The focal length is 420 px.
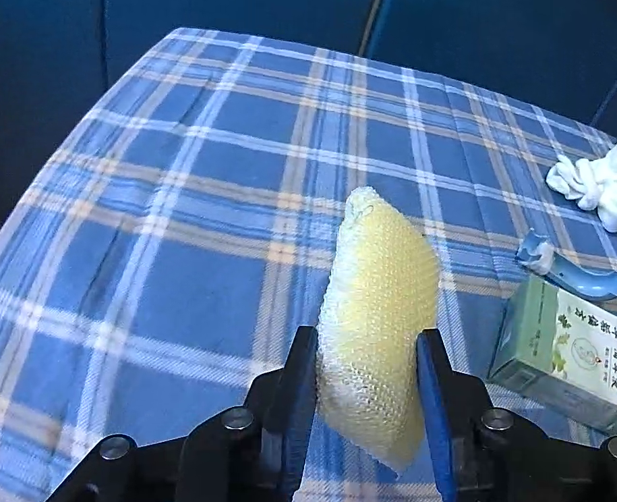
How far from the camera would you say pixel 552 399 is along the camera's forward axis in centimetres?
16.2

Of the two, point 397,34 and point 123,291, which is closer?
point 123,291

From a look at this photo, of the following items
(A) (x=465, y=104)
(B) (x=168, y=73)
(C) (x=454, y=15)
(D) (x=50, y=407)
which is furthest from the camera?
(C) (x=454, y=15)

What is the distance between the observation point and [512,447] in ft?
0.22

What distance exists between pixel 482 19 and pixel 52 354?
1.989 ft

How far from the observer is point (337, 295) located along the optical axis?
0.12 metres

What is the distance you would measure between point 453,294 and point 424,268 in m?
0.08

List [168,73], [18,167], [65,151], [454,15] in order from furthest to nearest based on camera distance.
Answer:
[18,167] → [454,15] → [168,73] → [65,151]

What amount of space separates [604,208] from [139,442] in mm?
331

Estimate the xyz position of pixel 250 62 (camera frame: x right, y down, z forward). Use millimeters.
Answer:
(-55, -162, 334)

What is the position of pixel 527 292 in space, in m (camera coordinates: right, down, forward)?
(0.106, 0.021, 0.182)

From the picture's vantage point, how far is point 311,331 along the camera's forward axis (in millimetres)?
117

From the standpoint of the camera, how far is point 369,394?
105 millimetres

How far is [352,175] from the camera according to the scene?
0.26 meters

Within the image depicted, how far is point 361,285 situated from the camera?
0.12 metres

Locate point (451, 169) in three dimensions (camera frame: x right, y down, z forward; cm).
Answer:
(10.1, -5.8, 27.9)

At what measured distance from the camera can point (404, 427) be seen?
0.11 m

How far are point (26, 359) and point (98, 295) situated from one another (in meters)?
0.05

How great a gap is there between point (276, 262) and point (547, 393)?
5.71 inches

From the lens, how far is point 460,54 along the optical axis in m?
0.53

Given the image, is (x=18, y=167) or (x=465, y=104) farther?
(x=18, y=167)

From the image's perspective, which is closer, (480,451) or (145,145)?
(480,451)

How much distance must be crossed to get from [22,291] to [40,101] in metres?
0.54
